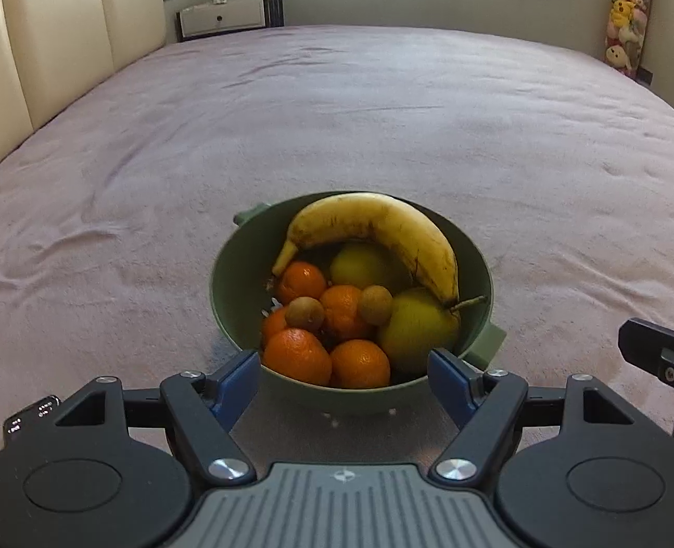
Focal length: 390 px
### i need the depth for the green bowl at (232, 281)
About 11 inches

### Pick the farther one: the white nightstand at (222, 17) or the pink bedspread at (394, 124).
The white nightstand

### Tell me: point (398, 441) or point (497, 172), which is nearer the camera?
Point (398, 441)

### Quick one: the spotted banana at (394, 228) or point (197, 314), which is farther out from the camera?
Point (197, 314)

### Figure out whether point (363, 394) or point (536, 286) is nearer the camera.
Point (363, 394)

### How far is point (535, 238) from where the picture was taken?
About 15 inches

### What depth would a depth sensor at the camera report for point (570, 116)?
About 26 inches

